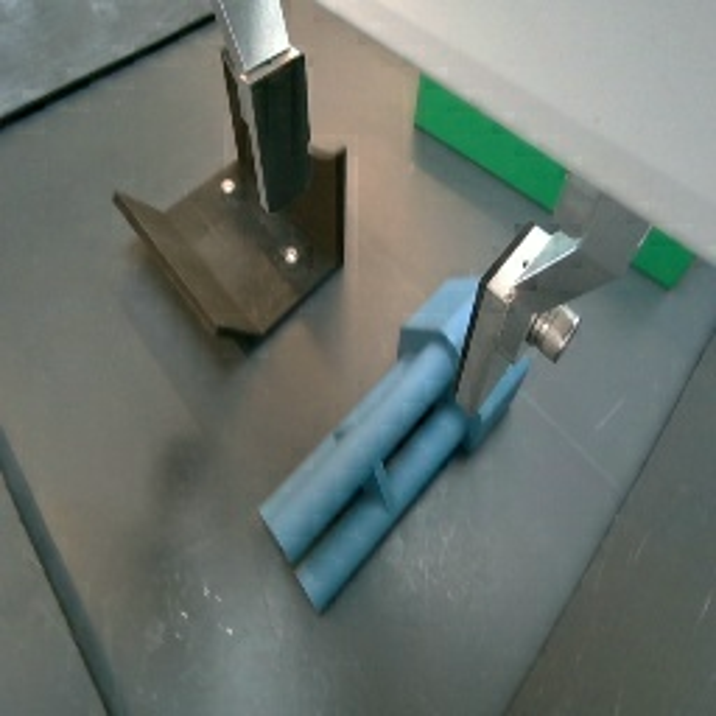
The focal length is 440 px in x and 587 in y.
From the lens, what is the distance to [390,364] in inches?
11.17

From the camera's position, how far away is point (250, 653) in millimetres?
212

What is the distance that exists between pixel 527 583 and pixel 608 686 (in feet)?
0.169

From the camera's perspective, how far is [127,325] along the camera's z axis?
293 mm

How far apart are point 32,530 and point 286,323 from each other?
16.8cm

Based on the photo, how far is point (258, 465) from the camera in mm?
253

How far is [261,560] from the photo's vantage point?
230 mm

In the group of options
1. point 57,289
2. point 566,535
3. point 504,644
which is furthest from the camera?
point 57,289

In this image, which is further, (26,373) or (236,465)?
(26,373)

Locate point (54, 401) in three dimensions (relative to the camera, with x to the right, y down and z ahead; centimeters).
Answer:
(-18.2, 2.0, 26.7)

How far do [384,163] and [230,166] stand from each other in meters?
0.127

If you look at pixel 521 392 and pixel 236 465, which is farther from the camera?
pixel 521 392

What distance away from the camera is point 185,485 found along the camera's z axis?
24.7 centimetres

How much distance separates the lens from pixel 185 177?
0.357 m

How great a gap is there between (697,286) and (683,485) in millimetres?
152

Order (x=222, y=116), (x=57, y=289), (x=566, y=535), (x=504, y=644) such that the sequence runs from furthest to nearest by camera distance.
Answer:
1. (x=222, y=116)
2. (x=57, y=289)
3. (x=566, y=535)
4. (x=504, y=644)

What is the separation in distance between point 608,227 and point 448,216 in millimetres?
271

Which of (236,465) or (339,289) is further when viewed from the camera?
(339,289)

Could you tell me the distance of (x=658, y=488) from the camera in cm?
23.2

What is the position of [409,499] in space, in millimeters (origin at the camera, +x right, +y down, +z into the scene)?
(32, 56, 231)

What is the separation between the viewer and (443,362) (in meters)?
0.224

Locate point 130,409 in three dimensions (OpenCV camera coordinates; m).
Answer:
(-0.135, 0.024, 0.266)

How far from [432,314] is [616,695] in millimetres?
152
